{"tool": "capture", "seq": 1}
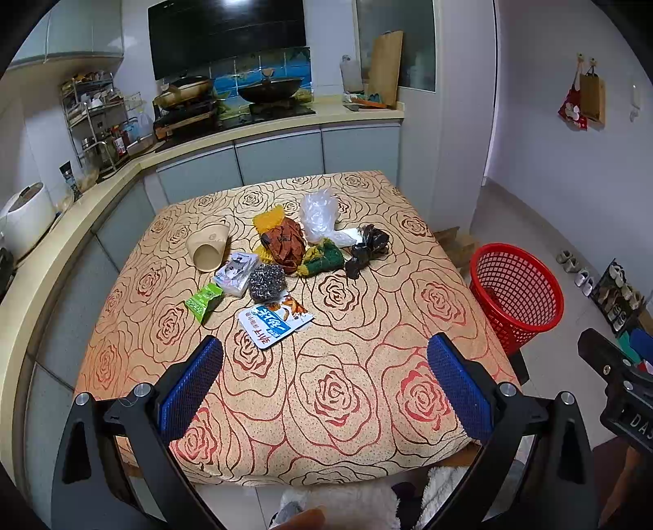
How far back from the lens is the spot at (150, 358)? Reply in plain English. From the look of it, the spot at (150, 358) is 278 mm from the camera.
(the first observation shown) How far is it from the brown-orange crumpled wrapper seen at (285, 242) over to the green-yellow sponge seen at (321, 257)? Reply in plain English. Straight-line distance, the brown-orange crumpled wrapper seen at (285, 242) to the green-yellow sponge seen at (321, 257): 58 mm.
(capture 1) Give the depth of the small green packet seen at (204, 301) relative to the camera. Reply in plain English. The distance between the lens and the small green packet seen at (204, 301) is 325 mm.
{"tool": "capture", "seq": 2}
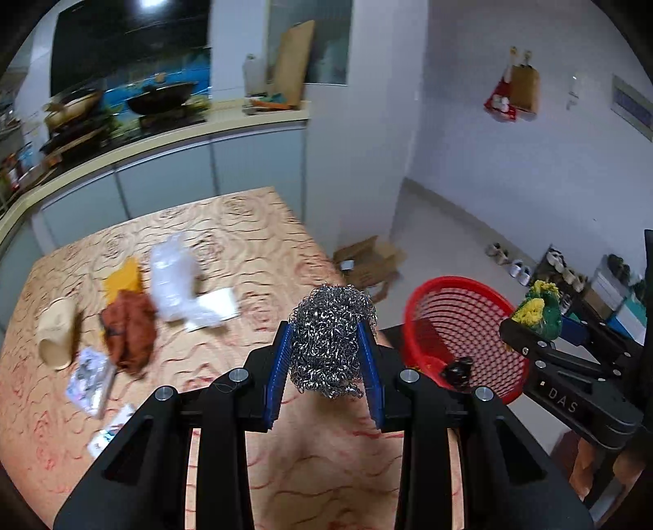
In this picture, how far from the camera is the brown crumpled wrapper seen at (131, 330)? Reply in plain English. Measured from the camera, the brown crumpled wrapper seen at (131, 330) is 188 mm away.
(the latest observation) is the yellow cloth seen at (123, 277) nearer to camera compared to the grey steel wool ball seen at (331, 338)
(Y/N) N
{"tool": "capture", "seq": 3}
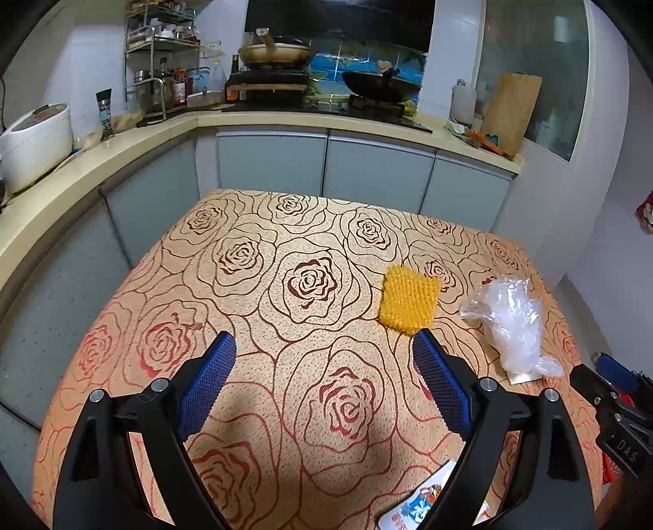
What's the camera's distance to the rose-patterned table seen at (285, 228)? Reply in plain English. Relative to the camera, the rose-patterned table seen at (285, 228) sits at a depth of 357 mm.
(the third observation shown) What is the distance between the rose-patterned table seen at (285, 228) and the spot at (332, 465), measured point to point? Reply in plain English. The distance from the rose-patterned table seen at (285, 228) to the spot at (332, 465) is 302 mm.
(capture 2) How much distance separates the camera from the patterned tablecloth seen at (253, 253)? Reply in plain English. Looking through the camera, the patterned tablecloth seen at (253, 253) is about 347 mm away.
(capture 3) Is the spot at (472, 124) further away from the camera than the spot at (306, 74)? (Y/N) Y
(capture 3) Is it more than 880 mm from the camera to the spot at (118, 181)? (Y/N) N
